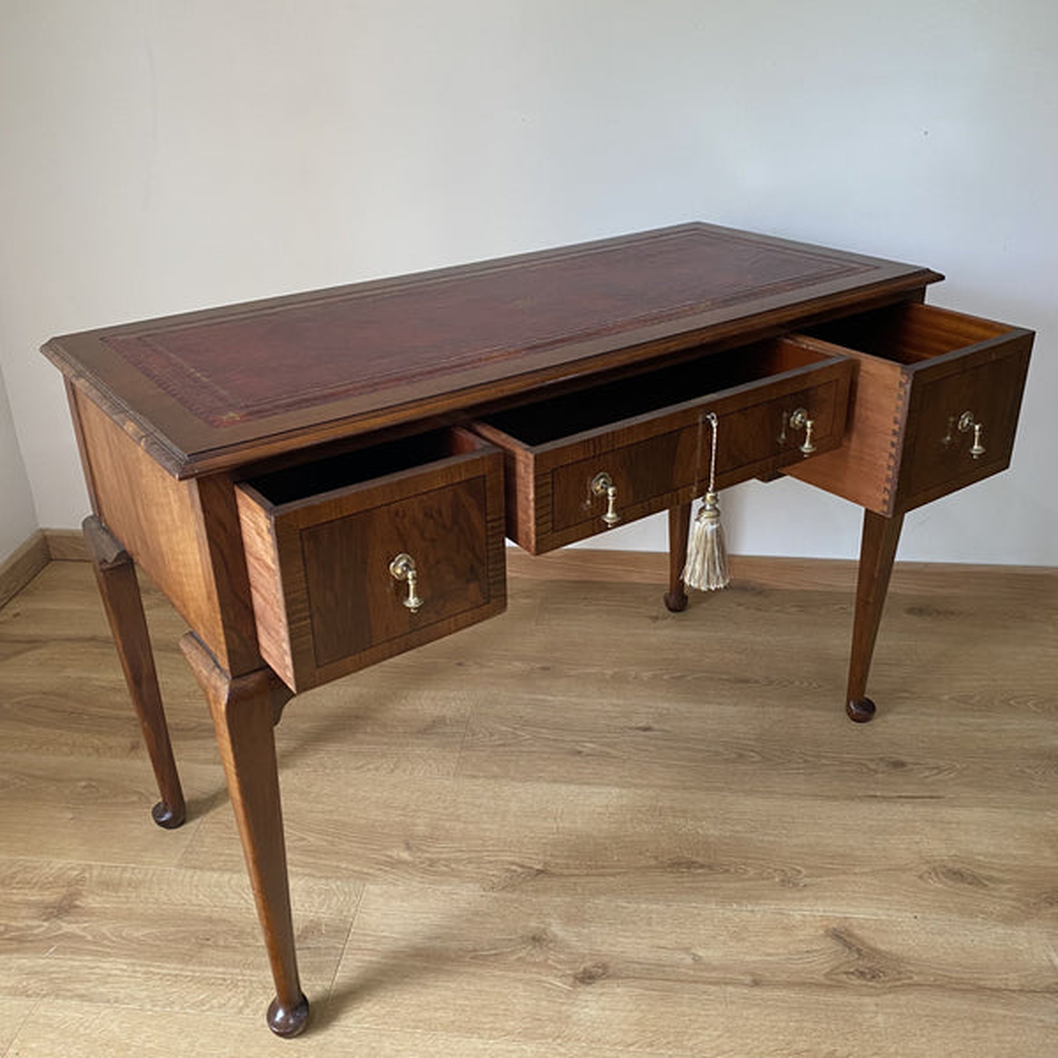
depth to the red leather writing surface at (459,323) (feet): 7
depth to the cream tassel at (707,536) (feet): 7
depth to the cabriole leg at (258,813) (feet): 6
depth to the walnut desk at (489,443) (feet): 6
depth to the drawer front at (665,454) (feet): 6
